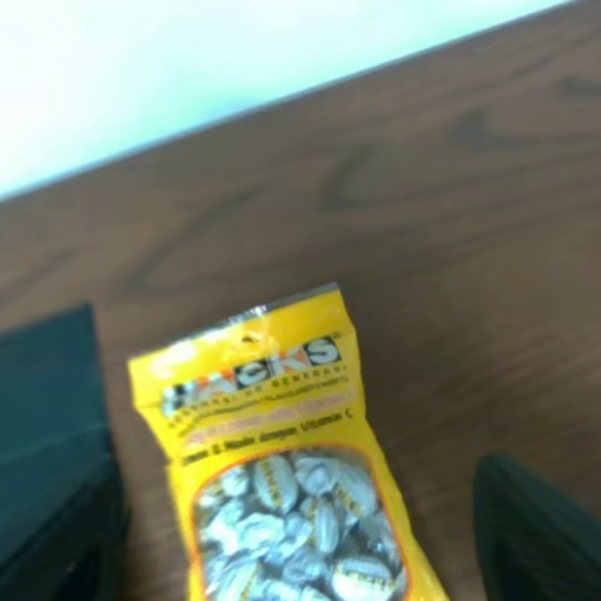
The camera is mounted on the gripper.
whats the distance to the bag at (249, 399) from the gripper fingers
About 6.2 in.
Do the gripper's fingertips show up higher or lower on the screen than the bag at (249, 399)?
Lower.
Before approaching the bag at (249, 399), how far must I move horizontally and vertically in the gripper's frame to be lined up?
Left: 0.8 in, then down: 3.0 in.
